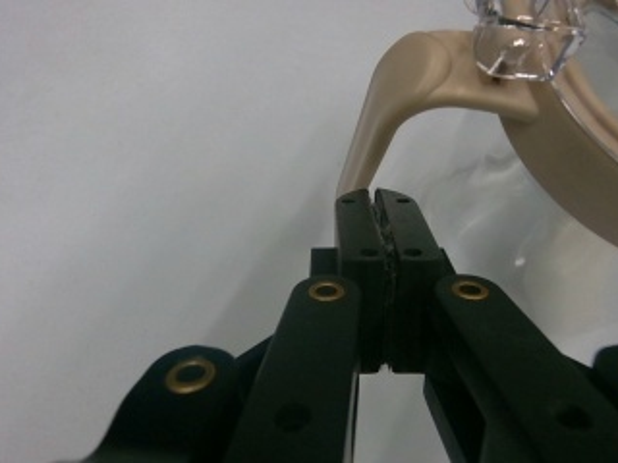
Quick sanity check: pixel x=149, y=375 more than 3 cm out from the camera? Answer in JSON.
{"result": true}
Give a pixel on the tan curved latch, and its distance along the optical axis in centimeters. Answer in JSON.
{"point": [396, 107], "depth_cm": 9.7}
Give the depth of pixel x=282, y=93 relative to the camera. Measure in centimeters. Answer in JSON.
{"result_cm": 18.9}
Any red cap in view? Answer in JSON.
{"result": false}
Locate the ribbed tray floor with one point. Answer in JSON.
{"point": null}
